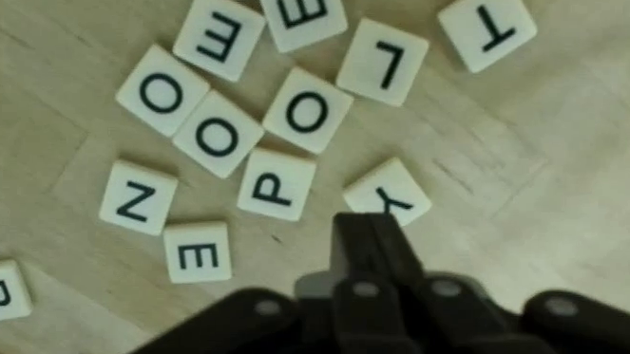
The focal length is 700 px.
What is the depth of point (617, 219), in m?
0.20
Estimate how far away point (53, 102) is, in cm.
18.8
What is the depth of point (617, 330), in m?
0.11
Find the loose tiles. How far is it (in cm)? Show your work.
Position in the image: (217, 134)
Edge pixels: (198, 163), (239, 108)
Size in the image = √((239 − 198)² + (163 − 108)²) = 69 px
Actual size ≈ 1.9 cm
Depth = focal length × actual size ÷ size in the image = 700 × 1.9 ÷ 69 = 19.3 cm
